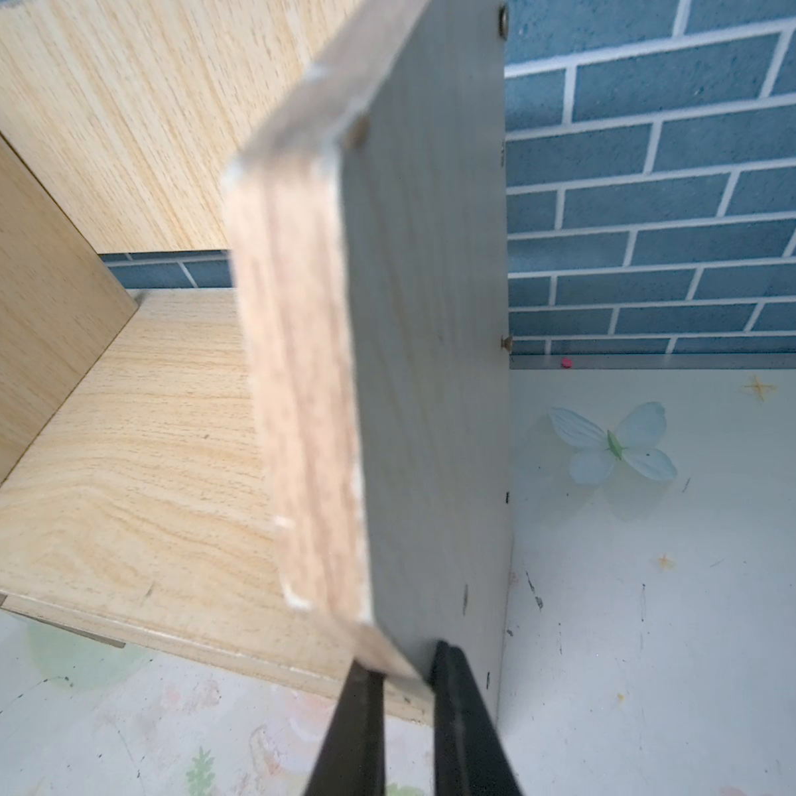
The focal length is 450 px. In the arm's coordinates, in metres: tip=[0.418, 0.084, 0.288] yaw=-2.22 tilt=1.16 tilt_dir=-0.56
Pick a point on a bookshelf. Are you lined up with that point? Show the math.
Bookshelf: pixel (141, 426)
Where the gripper would land if lowered vertically: (397, 665)
Error right in the picture ≈ -0.121 m
Error up in the picture ≈ 0.098 m
Picture right, in the arm's axes = (cos(yaw), sin(yaw)) = (cos(-2.22), sin(-2.22)) = (-0.605, -0.797)
Picture up, in the arm's axes = (-sin(yaw), cos(yaw)) = (0.797, -0.605)
Move = error right * picture right + error up * picture up = -0.121 * (-0.605, -0.797) + 0.098 * (0.797, -0.605) = (0.151, 0.037) m
Goal = tip + move = (0.418, 0.084) + (0.151, 0.037) = (0.569, 0.121) m
Distance to move = sqrt(0.151^2 + 0.037^2) = 0.155 m
Lined up (within 0.02 m)? 0.155 >= 0.02, so no
